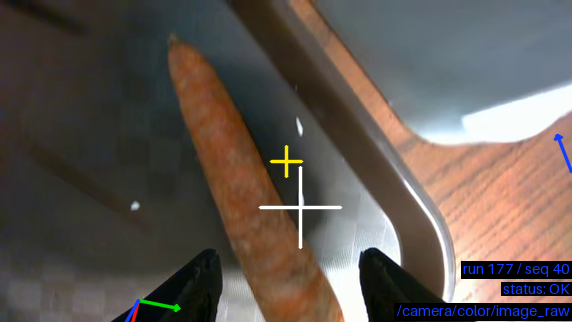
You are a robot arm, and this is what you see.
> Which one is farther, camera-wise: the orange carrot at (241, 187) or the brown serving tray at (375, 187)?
The brown serving tray
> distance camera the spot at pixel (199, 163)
11.6 centimeters
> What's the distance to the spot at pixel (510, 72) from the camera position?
6.3 centimeters
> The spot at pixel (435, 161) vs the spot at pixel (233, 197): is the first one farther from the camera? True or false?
True
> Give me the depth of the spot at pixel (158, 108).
11.3 centimeters
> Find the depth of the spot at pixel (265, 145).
11.7 centimeters
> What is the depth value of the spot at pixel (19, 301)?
11.6 centimeters
